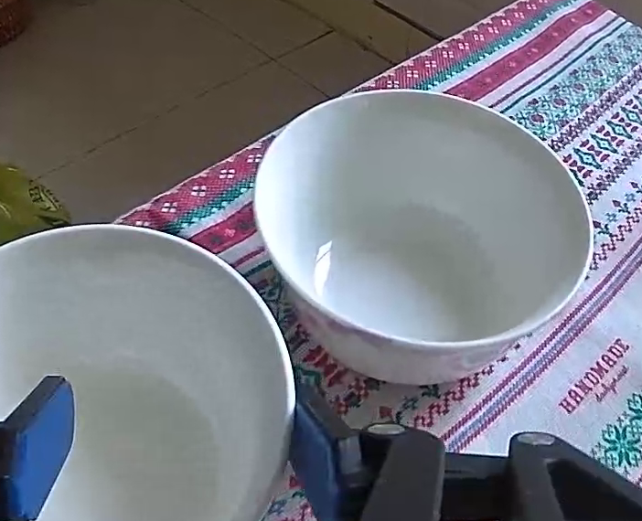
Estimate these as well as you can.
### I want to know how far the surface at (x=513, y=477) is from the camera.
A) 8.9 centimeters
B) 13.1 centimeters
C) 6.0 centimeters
A) 8.9 centimeters

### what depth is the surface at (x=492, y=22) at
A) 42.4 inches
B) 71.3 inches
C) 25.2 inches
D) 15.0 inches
D) 15.0 inches

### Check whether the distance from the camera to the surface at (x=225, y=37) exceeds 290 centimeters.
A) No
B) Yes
A) No

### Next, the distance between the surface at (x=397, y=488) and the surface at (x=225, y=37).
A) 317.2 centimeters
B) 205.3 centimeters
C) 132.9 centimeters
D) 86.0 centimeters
C) 132.9 centimeters

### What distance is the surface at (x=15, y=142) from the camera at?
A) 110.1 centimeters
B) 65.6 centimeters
A) 110.1 centimeters

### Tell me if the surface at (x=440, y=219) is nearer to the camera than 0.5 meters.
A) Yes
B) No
A) Yes

